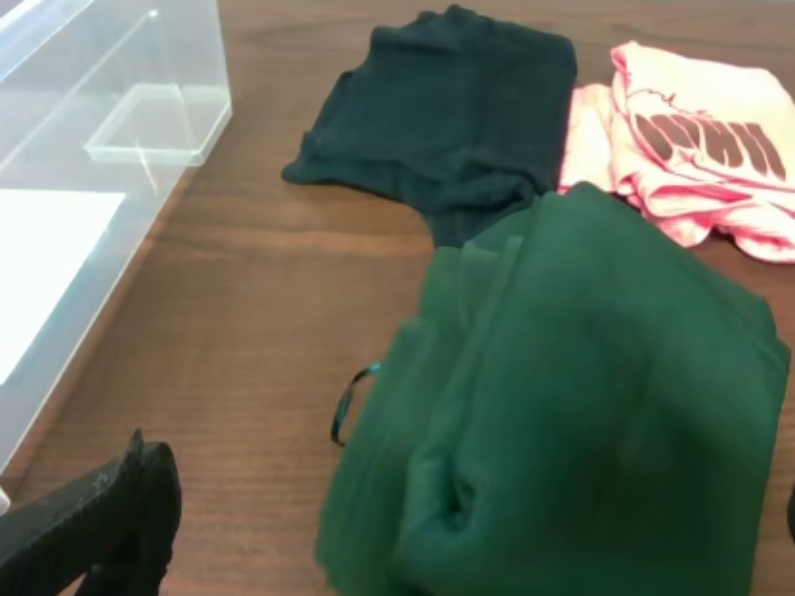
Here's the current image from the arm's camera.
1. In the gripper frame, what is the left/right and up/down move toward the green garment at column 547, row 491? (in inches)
0.7 inches to the right, 2.1 inches down
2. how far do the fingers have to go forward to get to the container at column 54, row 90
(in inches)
6.9 inches
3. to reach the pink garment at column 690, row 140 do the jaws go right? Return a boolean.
true
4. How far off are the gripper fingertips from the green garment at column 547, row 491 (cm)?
8.1 centimetres
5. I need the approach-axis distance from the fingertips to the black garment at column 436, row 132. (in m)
0.293 metres
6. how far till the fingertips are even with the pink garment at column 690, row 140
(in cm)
25.0 centimetres
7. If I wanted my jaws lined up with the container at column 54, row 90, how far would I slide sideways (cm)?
16.9 centimetres to the left
